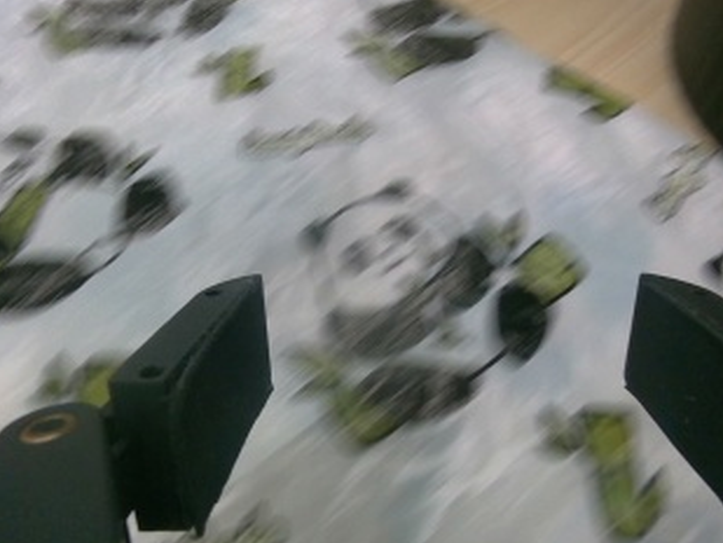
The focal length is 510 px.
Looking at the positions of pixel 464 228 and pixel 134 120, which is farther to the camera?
pixel 134 120

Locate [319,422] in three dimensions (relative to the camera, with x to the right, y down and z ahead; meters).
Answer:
(-0.011, 0.041, 0.138)

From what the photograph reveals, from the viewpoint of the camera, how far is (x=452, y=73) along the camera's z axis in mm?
192

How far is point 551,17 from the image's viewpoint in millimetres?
214

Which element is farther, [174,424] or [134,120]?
[134,120]

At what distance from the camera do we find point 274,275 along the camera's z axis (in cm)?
16.3

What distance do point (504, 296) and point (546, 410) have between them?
36mm

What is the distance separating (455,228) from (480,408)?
0.195ft

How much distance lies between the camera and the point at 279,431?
0.14m

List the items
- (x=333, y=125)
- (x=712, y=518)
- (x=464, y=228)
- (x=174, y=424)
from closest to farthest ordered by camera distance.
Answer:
(x=174, y=424) → (x=712, y=518) → (x=464, y=228) → (x=333, y=125)

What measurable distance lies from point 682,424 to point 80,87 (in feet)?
0.73

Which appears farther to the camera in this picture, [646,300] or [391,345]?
[391,345]

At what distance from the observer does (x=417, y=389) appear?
140 millimetres

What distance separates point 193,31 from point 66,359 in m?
0.13

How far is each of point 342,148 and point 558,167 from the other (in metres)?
0.08

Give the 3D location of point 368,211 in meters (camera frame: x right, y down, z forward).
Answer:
(0.003, -0.020, 0.172)

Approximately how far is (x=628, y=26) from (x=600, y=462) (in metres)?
0.18

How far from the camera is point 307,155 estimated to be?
185 mm

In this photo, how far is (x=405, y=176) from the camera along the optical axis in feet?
0.58

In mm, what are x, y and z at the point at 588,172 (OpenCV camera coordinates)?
(79, -35, 172)

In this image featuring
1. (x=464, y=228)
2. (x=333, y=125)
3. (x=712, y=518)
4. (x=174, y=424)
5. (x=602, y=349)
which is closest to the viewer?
(x=174, y=424)

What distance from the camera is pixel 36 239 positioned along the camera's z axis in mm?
176

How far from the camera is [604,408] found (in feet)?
0.43
